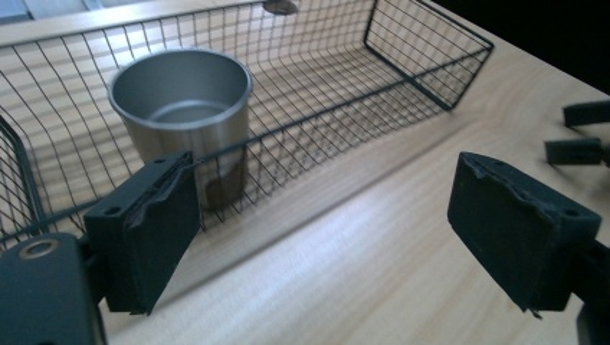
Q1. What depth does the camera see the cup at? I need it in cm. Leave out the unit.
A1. 22.4

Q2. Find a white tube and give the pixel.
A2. Not found

